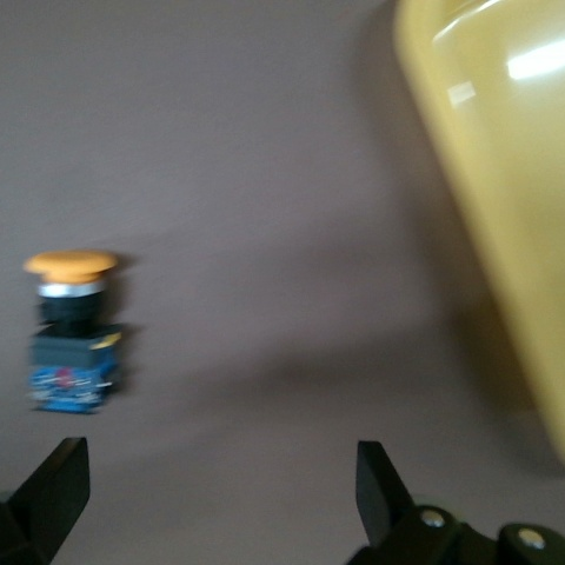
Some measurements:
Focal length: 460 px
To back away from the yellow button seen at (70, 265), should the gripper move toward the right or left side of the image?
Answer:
Right.
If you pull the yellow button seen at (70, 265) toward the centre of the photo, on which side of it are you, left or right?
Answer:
Right.
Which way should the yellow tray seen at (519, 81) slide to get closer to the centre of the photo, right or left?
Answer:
Left.
